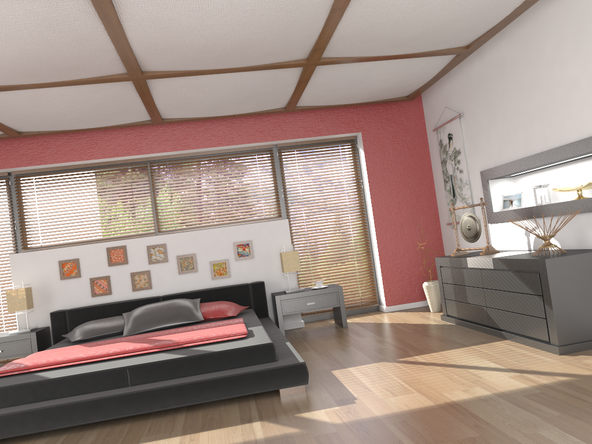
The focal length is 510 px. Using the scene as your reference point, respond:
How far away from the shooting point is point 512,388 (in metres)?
2.72

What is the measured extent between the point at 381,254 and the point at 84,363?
3.50 metres

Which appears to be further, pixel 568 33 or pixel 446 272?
pixel 446 272

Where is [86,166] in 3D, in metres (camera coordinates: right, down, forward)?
(-2.31, -0.61, 5.64)

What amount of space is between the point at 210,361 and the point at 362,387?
3.14ft

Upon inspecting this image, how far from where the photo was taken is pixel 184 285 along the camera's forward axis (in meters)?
5.47

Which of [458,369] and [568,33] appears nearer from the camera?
[458,369]

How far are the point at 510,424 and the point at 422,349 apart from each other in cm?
160

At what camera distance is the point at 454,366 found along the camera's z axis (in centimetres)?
330

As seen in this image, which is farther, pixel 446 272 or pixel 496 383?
pixel 446 272

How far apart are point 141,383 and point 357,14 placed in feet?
8.95

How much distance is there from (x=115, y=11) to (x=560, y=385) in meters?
3.18

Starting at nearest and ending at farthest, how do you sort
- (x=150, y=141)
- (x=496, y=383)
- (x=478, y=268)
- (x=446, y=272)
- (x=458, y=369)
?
(x=496, y=383) → (x=458, y=369) → (x=478, y=268) → (x=446, y=272) → (x=150, y=141)

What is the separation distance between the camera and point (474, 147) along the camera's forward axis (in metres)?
5.04

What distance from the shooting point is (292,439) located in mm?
2429

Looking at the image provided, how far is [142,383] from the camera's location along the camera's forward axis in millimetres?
3158

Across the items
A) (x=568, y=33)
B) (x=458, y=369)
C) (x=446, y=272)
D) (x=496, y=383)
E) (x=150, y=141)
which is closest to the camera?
(x=496, y=383)

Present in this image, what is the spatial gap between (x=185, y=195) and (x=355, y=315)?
2401 mm

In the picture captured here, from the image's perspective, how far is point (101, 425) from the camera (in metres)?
3.06

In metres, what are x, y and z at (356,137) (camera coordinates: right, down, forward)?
(0.73, -1.02, 6.17)

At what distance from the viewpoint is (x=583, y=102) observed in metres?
3.54

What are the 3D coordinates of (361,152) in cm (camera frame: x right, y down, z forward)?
(77, -82, 607)

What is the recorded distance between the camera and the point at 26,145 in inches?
213
